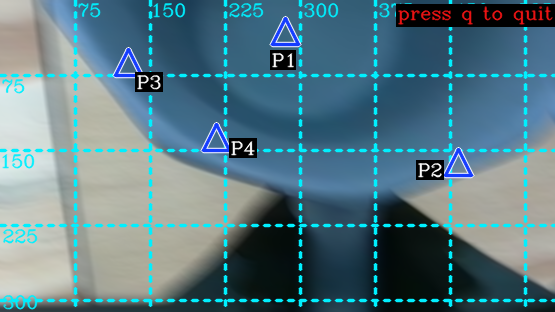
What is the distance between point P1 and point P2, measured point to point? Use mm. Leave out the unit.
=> 73
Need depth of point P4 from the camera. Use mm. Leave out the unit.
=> 91
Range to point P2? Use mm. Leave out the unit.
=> 85
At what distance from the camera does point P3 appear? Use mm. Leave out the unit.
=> 90
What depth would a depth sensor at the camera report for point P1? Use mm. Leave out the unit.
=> 141
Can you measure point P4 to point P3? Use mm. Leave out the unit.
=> 21
